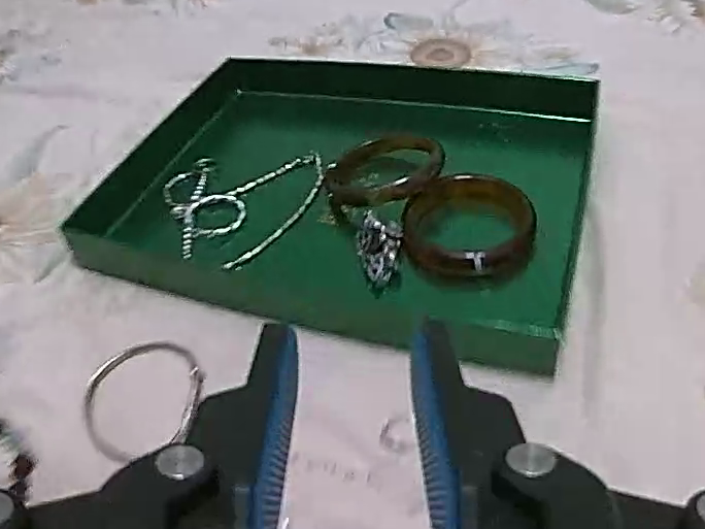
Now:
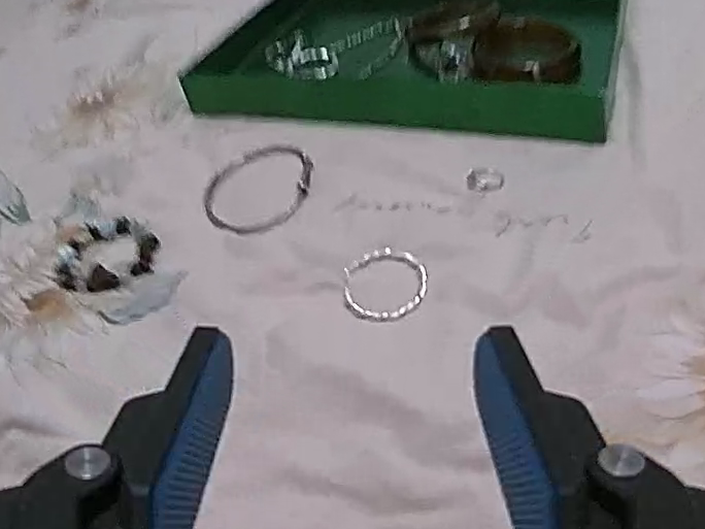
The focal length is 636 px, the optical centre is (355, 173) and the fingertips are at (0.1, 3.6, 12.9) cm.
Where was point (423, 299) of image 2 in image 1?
out of view
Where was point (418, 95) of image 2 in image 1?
[334, 289]
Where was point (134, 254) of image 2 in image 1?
[9, 468]
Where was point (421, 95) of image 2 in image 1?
[337, 290]
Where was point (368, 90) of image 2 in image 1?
[275, 271]
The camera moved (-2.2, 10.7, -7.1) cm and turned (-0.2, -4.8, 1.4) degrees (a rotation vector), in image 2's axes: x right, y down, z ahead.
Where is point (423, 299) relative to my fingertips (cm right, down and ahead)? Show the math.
In image 1: out of view, so can't triangulate
Depth by eye ≈ 27.8 cm
Right of the camera ≈ 3.1 cm
Down from the camera ≈ 5.6 cm
From the fingertips = (right, down, depth) − fingertips = (3.1, 5.6, 27.8) − (0.1, 3.6, 12.9) = (3.0, 2.0, 14.9) cm
Between the fingers? no
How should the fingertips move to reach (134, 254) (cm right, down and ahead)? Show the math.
In image 1: (9, 468)
Lens distortion: too large to triangulate
Depth by eye ≈ 34.2 cm
Right of the camera ≈ -12.5 cm
Down from the camera ≈ 4.6 cm
From the fingertips = (right, down, depth) − fingertips = (-12.5, 4.6, 34.2) − (0.1, 3.6, 12.9) = (-12.6, 1.0, 21.3) cm
Between the fingers? no
